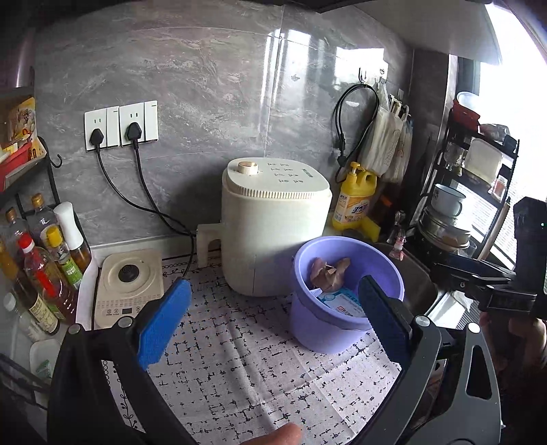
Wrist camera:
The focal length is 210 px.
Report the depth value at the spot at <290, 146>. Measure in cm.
~53.9 centimeters

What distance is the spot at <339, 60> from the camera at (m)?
~0.445 meters

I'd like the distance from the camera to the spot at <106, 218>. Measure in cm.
~40.0 centimeters

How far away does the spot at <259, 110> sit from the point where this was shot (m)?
~0.449 meters

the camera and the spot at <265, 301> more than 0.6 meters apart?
No

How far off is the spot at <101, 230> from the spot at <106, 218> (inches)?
~1.6 inches

